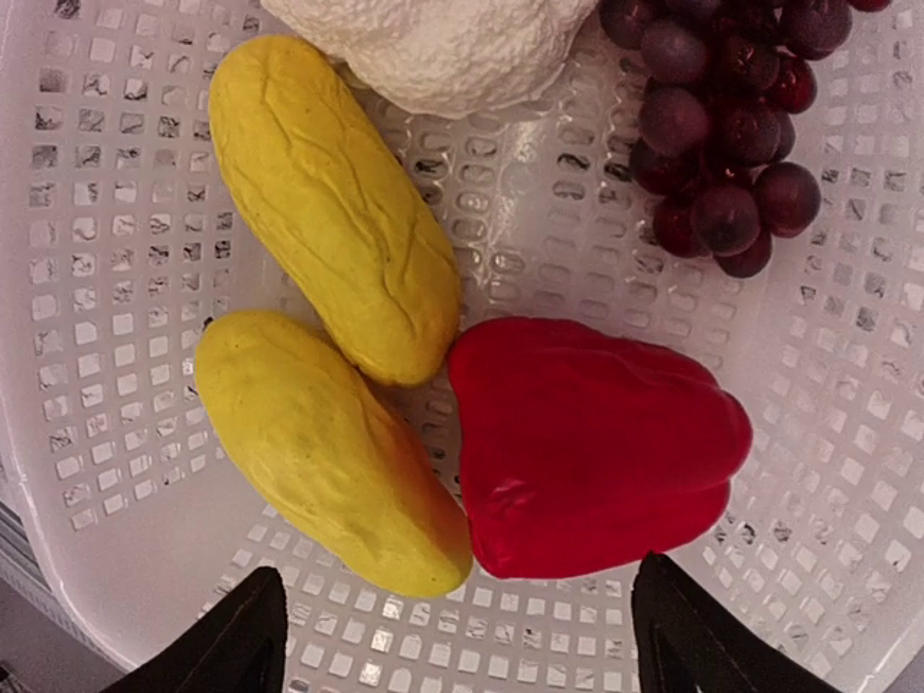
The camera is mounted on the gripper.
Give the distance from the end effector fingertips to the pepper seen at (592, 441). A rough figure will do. 5 centimeters
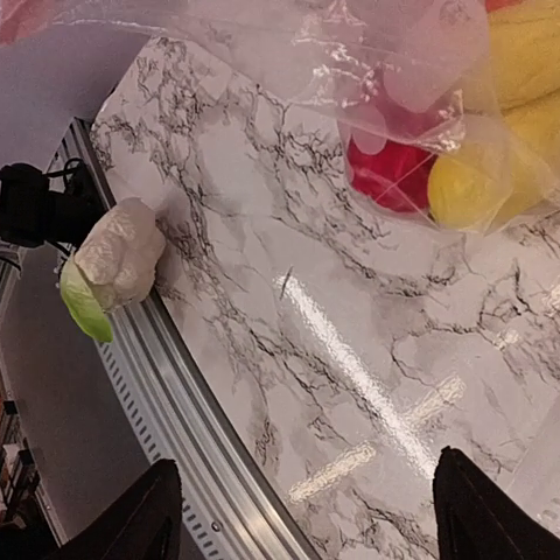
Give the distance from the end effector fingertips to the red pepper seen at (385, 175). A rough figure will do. 17 centimeters
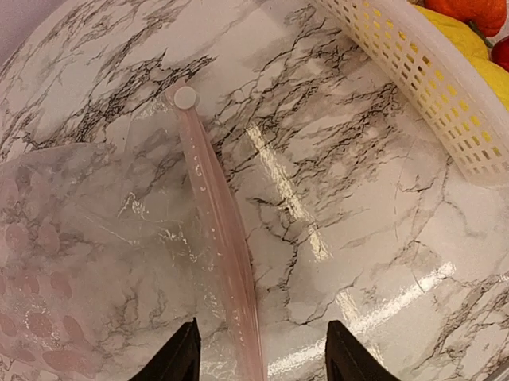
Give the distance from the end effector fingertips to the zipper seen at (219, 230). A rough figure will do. 11 centimeters
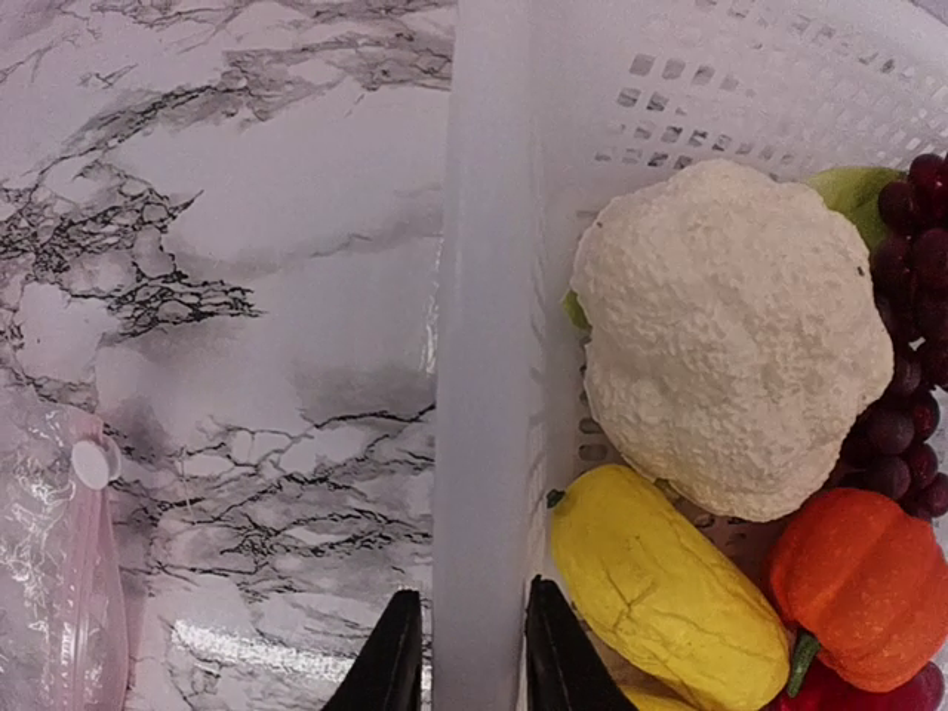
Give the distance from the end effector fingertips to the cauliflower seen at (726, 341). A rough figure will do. 8 centimeters
